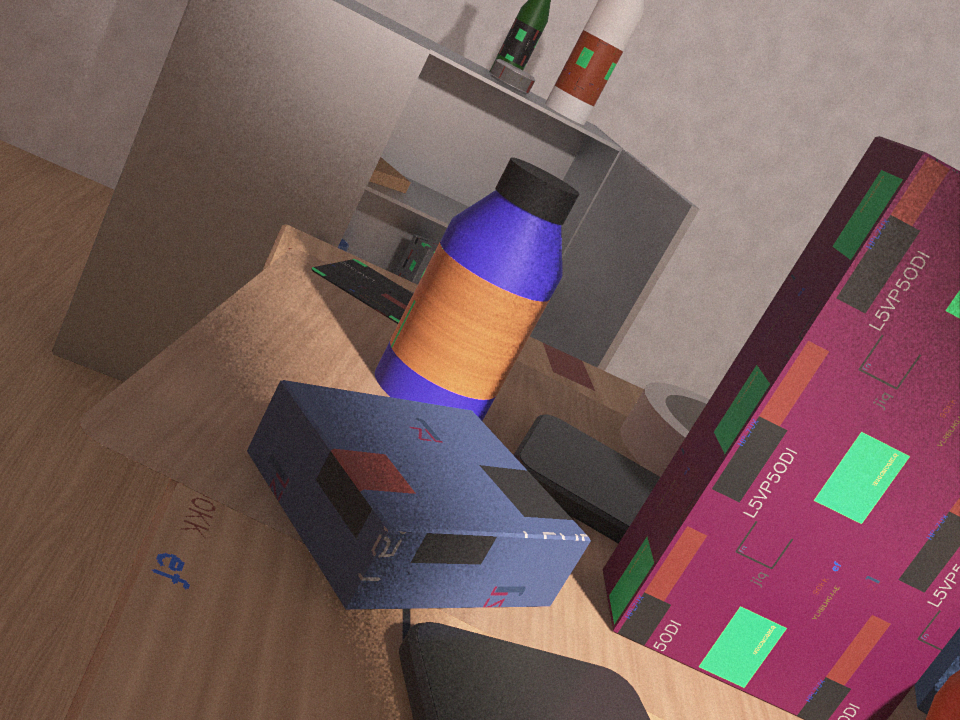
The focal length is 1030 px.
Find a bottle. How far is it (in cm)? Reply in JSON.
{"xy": [481, 294], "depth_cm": 38.5}
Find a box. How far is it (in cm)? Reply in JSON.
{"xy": [412, 502], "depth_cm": 27.5}
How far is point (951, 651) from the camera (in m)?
0.38
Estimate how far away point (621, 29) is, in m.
1.92
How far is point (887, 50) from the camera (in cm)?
303.3
